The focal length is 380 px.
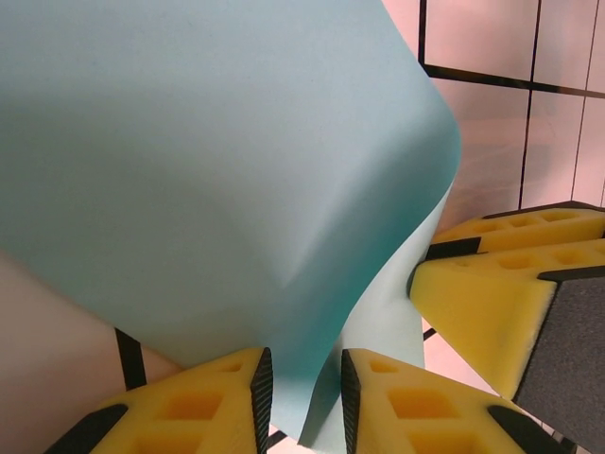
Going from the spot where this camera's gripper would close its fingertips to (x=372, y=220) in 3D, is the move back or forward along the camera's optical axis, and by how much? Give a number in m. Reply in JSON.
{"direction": "forward", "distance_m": 0.024}

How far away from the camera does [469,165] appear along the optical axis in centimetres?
15.4

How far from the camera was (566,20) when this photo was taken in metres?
0.203

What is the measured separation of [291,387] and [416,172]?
0.081 m

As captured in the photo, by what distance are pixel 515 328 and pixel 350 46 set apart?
0.085 meters

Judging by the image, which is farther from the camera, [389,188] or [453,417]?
[389,188]

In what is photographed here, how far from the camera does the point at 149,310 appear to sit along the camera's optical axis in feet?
0.245

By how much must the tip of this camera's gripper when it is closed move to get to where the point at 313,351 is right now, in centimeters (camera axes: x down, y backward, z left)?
(0.1, -1.3, -0.2)

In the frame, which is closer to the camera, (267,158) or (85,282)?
(85,282)

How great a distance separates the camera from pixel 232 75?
0.078 m

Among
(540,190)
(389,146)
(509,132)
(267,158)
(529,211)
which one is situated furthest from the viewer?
(540,190)

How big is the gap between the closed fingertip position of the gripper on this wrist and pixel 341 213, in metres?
0.042

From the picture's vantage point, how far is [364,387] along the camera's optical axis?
0.230ft

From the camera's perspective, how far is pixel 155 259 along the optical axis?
7.4cm

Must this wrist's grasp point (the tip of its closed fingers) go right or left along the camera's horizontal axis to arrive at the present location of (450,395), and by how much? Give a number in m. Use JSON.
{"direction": "right", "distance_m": 0.026}

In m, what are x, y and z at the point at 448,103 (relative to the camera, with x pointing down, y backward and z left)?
(-0.046, -0.136, -0.054)

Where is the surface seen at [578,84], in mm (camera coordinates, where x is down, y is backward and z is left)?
(-92, -235, -176)

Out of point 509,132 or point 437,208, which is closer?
point 437,208

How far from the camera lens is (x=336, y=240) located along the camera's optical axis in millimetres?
108

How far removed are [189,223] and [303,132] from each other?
0.036m

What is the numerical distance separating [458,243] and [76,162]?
0.383 feet

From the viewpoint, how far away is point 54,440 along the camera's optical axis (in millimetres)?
67

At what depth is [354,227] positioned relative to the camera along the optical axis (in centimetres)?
11.2

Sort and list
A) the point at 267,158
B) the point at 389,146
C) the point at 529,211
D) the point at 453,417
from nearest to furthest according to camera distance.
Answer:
the point at 453,417 → the point at 267,158 → the point at 389,146 → the point at 529,211

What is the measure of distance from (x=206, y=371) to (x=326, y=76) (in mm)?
75

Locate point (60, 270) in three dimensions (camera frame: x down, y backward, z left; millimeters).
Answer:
(7, -63, 41)
